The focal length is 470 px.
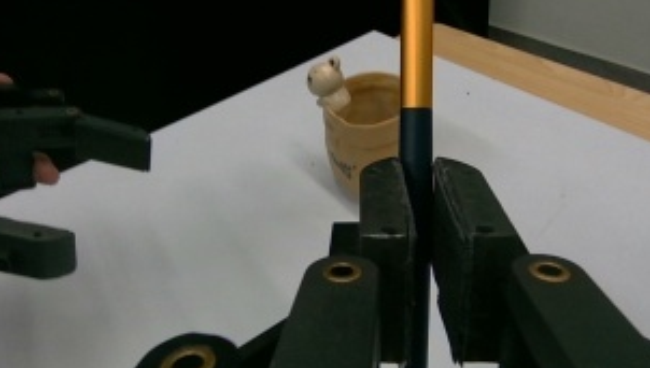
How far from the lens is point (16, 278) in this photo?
38.6 centimetres

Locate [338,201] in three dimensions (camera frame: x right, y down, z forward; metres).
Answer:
(0.012, 0.013, 0.373)

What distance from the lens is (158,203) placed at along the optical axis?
42.3 centimetres

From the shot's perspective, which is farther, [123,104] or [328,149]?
[123,104]

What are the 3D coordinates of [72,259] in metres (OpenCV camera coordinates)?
(-0.103, 0.031, 0.205)

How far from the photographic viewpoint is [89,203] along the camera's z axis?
44.5 centimetres

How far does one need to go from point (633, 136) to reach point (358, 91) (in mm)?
226

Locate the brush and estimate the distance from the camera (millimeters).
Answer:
[416, 41], 85 millimeters

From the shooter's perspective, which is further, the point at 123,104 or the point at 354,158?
the point at 123,104

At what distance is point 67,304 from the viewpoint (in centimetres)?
35.3

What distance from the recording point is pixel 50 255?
19.6 centimetres

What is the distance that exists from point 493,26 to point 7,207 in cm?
166.3

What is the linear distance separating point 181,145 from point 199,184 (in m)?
0.075

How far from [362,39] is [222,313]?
40.4 cm

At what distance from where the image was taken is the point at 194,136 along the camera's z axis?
0.498 m

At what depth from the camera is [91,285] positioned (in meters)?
0.363

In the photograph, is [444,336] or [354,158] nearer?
[444,336]

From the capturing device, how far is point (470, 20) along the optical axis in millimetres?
1328
